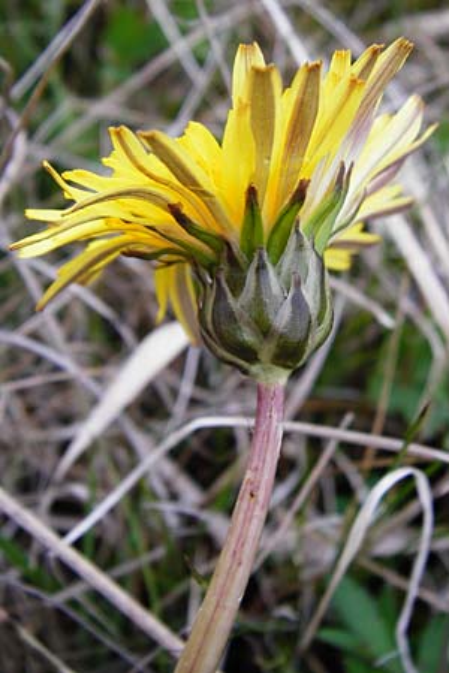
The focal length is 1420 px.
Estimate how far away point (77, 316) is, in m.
0.180
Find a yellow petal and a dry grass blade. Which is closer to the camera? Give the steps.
Yellow petal: pixel (297, 129), depth ≈ 10.4 cm
Dry grass blade: pixel (126, 386), depth ≈ 15.5 cm
Compare the depths: 10.4 < 15.5
Closer to the camera: yellow petal
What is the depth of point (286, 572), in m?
0.149
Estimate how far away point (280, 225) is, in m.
0.108
